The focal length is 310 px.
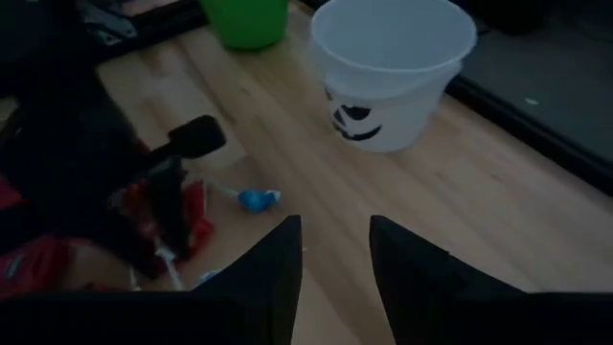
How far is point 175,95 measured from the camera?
1.379ft

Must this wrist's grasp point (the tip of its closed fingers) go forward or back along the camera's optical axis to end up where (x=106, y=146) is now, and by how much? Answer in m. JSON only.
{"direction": "forward", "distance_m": 0.082}

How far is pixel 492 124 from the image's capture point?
1.179 ft

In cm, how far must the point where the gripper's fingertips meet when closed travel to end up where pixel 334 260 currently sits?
17.4

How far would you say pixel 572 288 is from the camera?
9.78 inches

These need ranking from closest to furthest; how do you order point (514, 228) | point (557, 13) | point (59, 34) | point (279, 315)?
point (279, 315) < point (59, 34) < point (514, 228) < point (557, 13)

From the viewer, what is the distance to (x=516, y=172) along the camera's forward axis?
0.317m

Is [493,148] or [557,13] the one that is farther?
[557,13]

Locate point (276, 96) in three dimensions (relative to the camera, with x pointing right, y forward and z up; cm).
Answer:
(-4.3, 40.7, 10.3)

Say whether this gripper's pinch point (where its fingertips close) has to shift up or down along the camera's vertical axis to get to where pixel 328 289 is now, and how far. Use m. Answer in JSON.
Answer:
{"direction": "down", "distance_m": 0.077}

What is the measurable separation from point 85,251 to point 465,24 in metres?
0.409

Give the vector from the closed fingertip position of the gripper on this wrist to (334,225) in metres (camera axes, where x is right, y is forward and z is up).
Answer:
(0.014, 0.184, -0.029)

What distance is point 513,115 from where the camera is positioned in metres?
0.347

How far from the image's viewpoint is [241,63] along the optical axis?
0.455 m

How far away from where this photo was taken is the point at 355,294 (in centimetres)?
25.5

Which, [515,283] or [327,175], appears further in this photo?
[327,175]

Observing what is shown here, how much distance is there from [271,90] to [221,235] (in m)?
0.211

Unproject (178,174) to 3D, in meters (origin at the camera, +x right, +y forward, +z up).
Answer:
(-0.106, 0.252, 0.000)

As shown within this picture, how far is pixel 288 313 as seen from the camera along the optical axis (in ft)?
0.257

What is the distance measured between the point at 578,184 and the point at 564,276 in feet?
0.350

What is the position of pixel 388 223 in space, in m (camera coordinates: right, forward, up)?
(0.025, 0.097, -0.015)

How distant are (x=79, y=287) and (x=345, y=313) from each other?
0.232 m

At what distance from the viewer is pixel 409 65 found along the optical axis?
0.340 m

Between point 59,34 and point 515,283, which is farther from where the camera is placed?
point 515,283

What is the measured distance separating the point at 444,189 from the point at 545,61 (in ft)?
6.373

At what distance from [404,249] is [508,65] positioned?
6.725ft

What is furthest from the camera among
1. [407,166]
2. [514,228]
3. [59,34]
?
[407,166]
